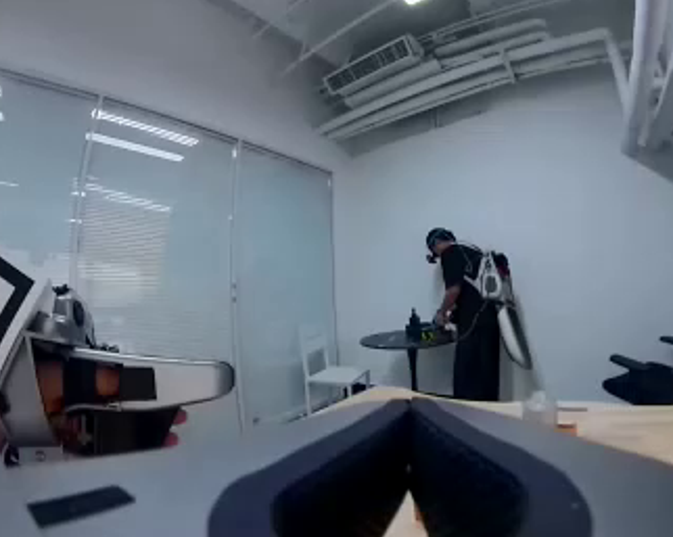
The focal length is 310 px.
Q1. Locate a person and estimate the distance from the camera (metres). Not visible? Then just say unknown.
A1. [473, 318], 1.94 m

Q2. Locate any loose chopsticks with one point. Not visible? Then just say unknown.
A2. unknown

